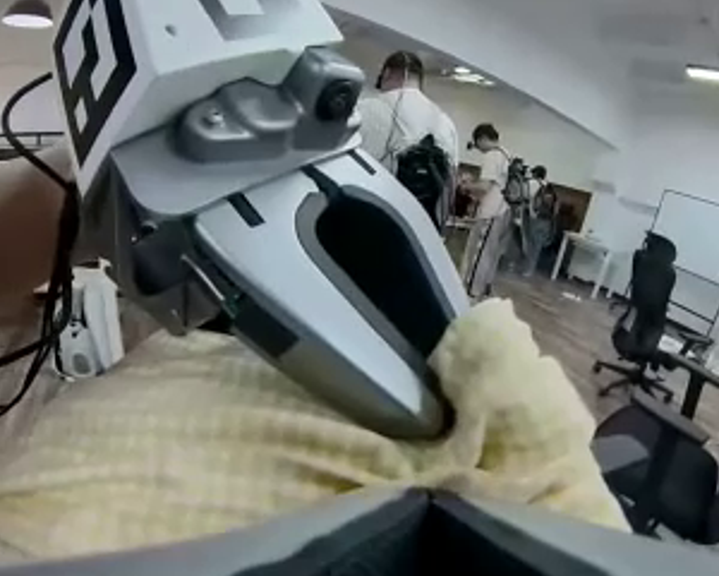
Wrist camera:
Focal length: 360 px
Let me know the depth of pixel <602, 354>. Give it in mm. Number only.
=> 2829
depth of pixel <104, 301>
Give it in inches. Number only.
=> 61.4
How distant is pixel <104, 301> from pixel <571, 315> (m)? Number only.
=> 4.154
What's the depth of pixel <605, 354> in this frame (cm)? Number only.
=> 283.6
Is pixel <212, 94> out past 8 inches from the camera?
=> No.
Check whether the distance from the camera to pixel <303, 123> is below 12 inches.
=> Yes.
